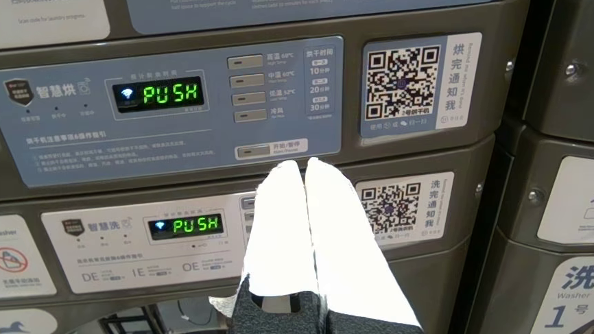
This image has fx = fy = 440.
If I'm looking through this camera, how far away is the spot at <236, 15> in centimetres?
33.6 centimetres
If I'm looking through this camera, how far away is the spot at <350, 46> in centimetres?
36.7 centimetres
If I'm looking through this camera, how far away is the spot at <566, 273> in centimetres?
53.0 centimetres
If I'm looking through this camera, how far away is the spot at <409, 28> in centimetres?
37.0 centimetres
